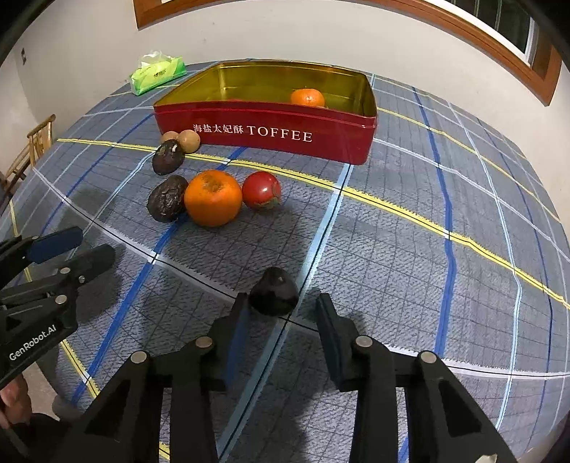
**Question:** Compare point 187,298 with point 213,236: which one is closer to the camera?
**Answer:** point 187,298

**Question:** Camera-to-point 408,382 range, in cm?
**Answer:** 5.8

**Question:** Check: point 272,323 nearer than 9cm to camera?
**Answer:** Nope

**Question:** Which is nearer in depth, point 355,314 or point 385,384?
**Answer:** point 385,384

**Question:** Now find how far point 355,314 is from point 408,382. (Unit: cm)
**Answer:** 6.5

